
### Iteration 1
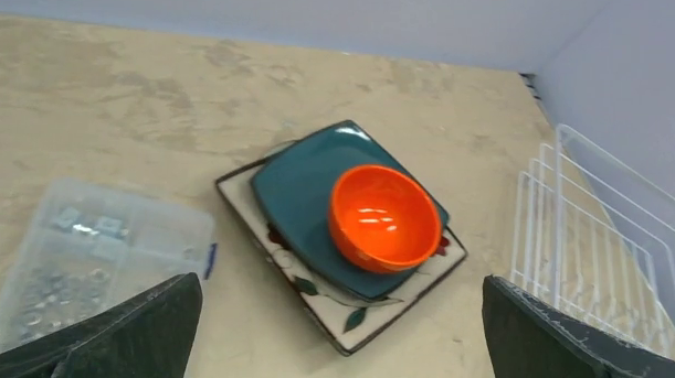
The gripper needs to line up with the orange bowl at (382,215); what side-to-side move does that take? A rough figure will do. right 27 mm

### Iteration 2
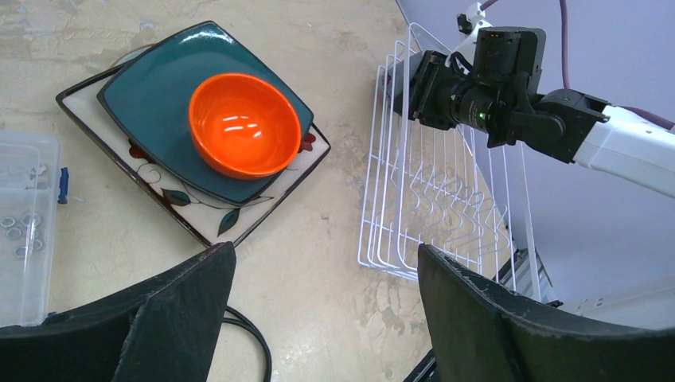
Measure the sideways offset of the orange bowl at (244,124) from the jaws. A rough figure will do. left 97 mm
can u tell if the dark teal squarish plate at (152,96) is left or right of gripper left
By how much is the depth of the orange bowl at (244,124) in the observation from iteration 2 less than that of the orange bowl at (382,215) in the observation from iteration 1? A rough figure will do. 120 mm

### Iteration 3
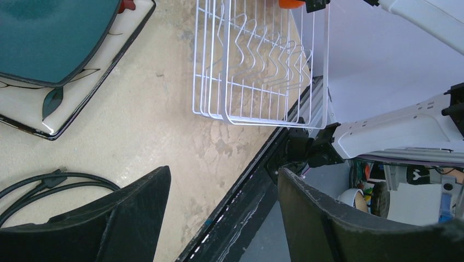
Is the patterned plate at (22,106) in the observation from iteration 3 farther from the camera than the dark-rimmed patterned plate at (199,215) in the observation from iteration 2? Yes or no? no
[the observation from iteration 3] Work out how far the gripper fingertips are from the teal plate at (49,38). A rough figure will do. 219 mm
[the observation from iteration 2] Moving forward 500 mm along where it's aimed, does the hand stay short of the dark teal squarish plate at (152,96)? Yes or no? no
